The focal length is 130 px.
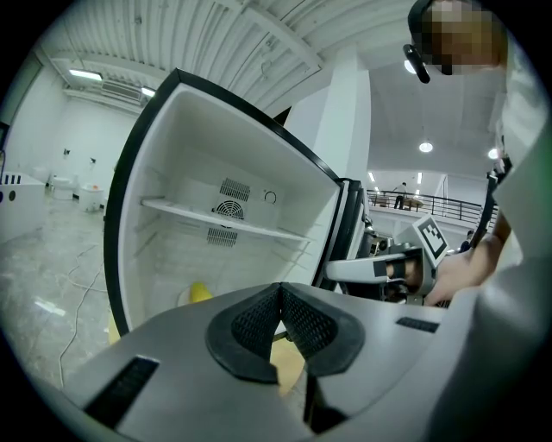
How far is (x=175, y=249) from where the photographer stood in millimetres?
291

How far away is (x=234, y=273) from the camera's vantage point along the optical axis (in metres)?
0.404

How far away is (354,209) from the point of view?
291 millimetres

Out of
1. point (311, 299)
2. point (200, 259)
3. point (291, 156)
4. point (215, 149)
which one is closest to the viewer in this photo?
point (311, 299)

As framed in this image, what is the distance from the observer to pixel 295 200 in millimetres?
421

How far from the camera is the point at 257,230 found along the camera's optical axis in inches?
9.39

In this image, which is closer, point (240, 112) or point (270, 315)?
point (270, 315)

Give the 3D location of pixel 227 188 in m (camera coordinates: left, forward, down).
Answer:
(0.141, 0.351, -0.091)

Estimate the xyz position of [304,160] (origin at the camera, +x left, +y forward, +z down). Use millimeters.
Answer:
(-53, 234, -117)

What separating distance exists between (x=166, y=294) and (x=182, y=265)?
0.111m

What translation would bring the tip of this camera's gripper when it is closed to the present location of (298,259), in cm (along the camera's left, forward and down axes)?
(-5.4, 24.7, 5.6)

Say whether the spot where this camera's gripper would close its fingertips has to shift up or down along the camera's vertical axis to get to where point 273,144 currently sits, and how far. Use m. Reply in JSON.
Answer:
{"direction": "up", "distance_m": 0.185}

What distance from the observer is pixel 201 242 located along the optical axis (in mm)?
332

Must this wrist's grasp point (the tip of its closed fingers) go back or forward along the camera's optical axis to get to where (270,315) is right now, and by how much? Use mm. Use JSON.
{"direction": "back", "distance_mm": 20}

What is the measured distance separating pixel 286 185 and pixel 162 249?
0.405m

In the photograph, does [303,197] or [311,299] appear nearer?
[311,299]

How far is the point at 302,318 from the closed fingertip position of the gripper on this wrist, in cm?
3.7

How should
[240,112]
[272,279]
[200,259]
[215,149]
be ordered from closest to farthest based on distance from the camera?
[240,112] → [215,149] → [200,259] → [272,279]

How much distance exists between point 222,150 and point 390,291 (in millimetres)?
417

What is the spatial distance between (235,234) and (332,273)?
30.9cm

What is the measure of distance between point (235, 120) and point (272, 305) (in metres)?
0.232

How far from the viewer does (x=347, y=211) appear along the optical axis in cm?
29.9

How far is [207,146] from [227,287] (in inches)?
16.48

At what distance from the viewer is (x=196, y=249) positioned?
0.326 m

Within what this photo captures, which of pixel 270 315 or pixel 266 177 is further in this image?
pixel 266 177

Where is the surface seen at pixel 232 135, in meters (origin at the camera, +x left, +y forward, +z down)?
(0.079, 0.200, -0.152)

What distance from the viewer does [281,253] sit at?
40.9 cm
